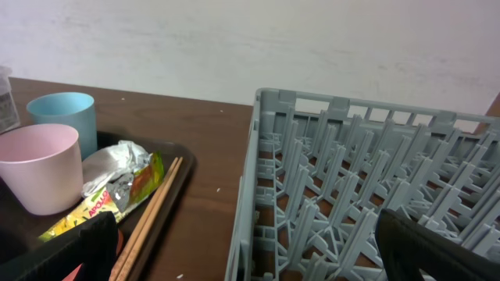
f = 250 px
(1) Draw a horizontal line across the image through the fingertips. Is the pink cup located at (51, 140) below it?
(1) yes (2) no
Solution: 2
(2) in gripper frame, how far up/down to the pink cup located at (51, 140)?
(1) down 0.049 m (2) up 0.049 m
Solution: 1
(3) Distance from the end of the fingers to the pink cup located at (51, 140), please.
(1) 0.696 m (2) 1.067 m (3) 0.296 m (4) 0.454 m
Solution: 3
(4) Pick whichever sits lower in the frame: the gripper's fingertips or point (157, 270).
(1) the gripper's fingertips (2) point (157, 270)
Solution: 2
